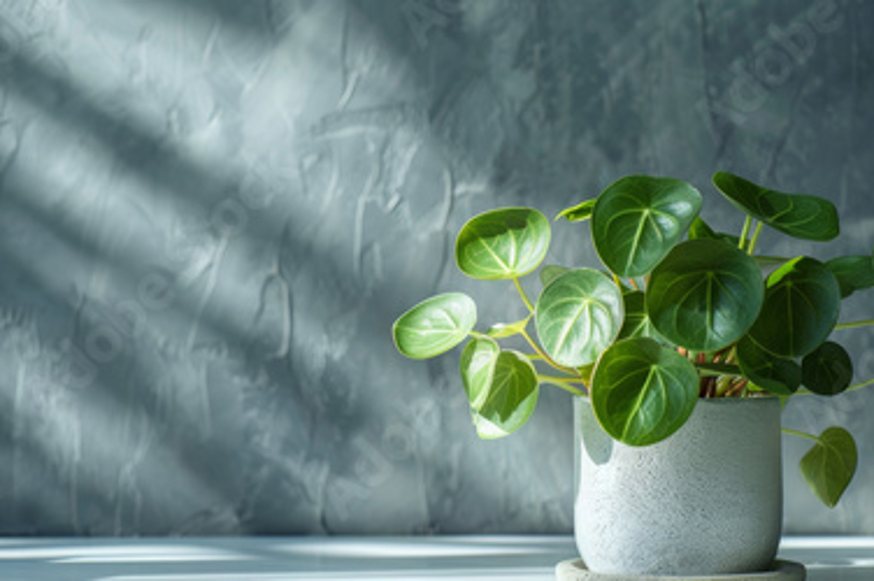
**Question:** who is bigger, the speckled pot near 682,493 or the green leaf near 782,207?
**Answer:** the speckled pot

**Question:** Work out how far the green leaf near 782,207 is from the potted plant near 682,363.
**Answer:** 0.116 m

**Question:** Distance of the green leaf near 782,207 from the lens?
**Answer:** 1.080 m

